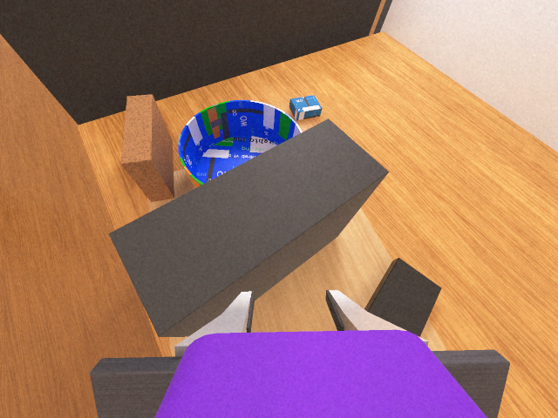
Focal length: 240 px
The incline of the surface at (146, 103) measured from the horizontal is 0 degrees.
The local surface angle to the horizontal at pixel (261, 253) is 0 degrees.
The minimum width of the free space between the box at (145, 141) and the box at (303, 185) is 13.5 centimeters.
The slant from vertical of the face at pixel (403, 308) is 90 degrees.
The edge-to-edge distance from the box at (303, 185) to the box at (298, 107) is 21.0 centimeters.
